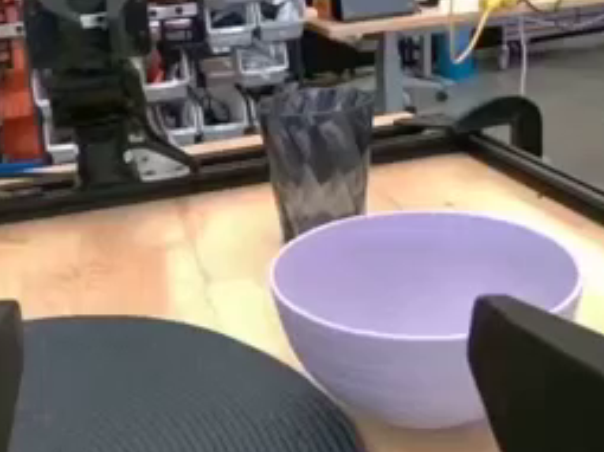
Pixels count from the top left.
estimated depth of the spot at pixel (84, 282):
578 mm
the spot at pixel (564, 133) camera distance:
3714 mm
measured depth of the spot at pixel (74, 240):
666 mm
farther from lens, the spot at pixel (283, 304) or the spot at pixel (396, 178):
the spot at pixel (396, 178)
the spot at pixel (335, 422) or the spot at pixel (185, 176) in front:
the spot at pixel (335, 422)
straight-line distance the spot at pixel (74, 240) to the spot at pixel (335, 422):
354 mm
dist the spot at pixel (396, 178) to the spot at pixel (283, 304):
401 mm
